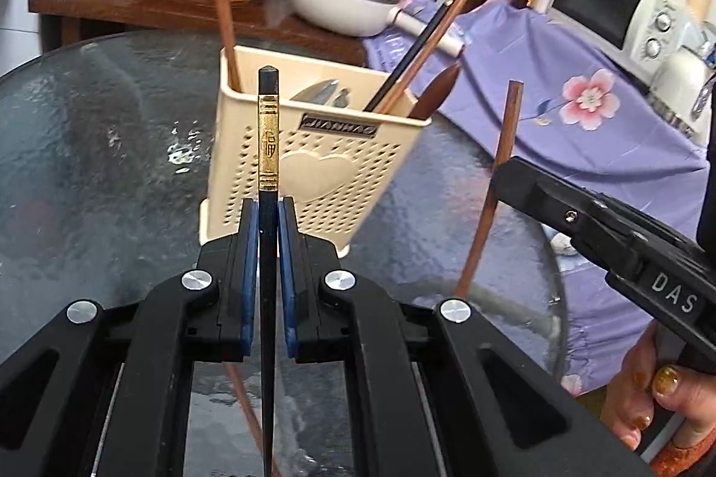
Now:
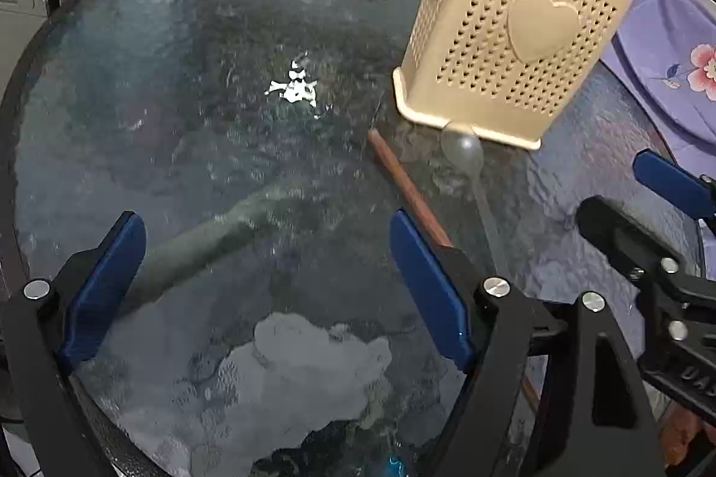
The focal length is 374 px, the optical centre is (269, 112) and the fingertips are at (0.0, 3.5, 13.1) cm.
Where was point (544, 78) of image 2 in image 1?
[331, 209]
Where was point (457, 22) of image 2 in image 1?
[230, 181]
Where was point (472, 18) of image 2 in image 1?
[241, 180]
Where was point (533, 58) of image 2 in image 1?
[312, 198]
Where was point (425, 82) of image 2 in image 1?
[217, 222]
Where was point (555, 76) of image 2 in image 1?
[342, 205]
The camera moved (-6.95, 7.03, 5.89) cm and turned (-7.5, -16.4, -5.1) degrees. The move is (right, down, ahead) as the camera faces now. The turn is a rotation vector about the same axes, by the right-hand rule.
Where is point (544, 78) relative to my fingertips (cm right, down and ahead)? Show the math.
Match in image 1: (331, 209)
Lens distortion: too large to triangulate
Estimated depth ~ 20.7 cm
Right of the camera ~ 19.1 cm
Down from the camera ~ -2.3 cm
Offset = (right, down, depth) - fingertips = (19.1, -2.3, 20.7) - (0.0, 3.5, 13.1) = (19.1, -5.8, 7.6) cm
Is that point where the fingertips would close? no
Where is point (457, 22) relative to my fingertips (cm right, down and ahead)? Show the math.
Match in image 1: (230, 181)
Lens distortion: too large to triangulate
Estimated depth ~ 19.8 cm
Right of the camera ~ 11.2 cm
Down from the camera ~ -5.3 cm
Offset = (right, down, depth) - fingertips = (11.2, -5.3, 19.8) - (0.0, 3.5, 13.1) = (11.2, -8.8, 6.7) cm
Is that point where the fingertips would close? no
